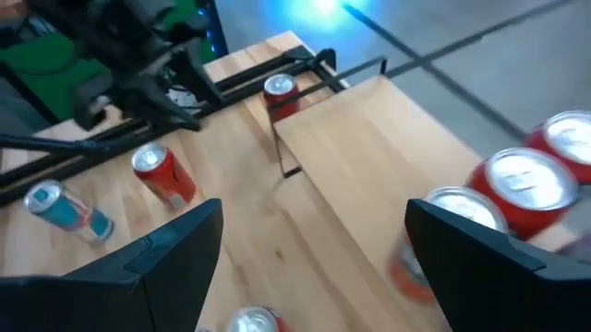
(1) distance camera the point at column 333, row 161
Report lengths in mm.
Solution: I'd estimate 398 millimeters.
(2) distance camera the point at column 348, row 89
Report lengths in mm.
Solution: I'd estimate 473 millimeters.
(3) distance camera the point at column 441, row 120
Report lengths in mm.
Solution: I'd estimate 1665 millimeters.
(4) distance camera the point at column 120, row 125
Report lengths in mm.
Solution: I'd estimate 670 millimeters.
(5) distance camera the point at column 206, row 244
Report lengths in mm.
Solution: I'd estimate 88 millimeters.
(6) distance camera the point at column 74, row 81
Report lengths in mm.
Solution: I'd estimate 1435 millimeters.
